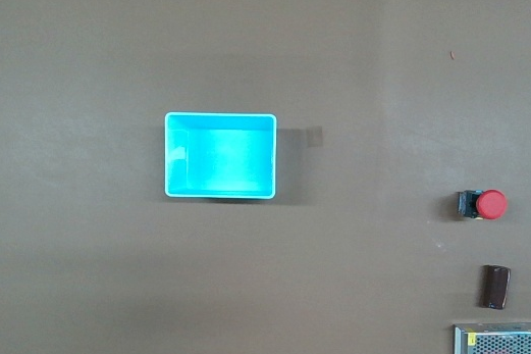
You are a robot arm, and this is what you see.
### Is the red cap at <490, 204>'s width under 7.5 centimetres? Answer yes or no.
yes

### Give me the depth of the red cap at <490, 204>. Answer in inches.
19.9 inches

